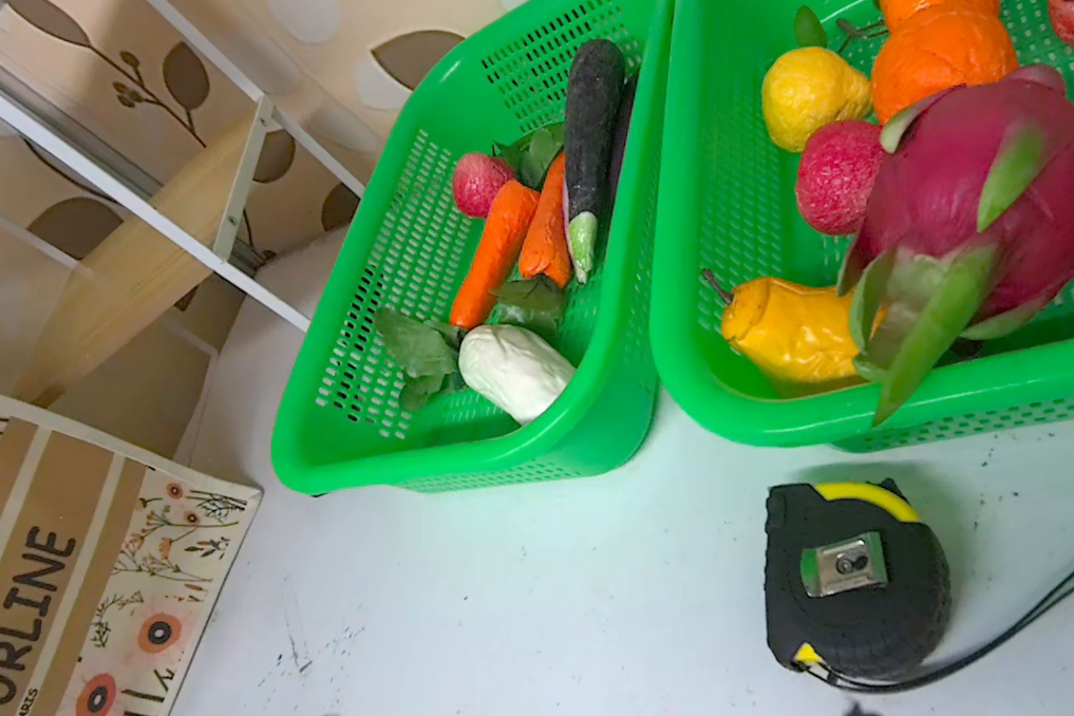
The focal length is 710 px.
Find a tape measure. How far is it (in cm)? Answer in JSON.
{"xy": [855, 558], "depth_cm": 27.6}
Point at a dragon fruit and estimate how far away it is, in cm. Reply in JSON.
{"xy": [1003, 183], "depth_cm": 23.3}
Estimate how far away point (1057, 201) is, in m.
0.246
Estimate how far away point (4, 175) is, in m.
0.745
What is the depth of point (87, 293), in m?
0.636
